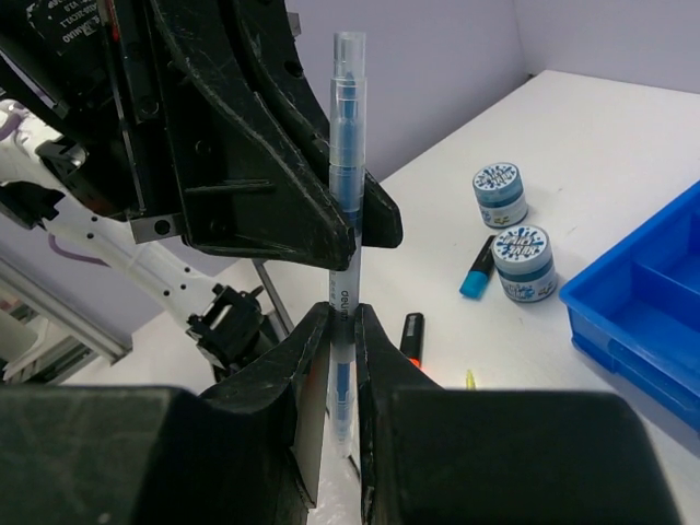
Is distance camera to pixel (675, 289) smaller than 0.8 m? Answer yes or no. Yes
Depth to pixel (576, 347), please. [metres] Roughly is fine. 0.45 m
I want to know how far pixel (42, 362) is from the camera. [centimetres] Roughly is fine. 90 cm
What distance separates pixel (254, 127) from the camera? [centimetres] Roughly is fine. 13 cm
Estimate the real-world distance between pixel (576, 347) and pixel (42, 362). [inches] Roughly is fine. 40 in
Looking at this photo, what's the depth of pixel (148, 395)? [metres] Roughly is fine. 0.03 m
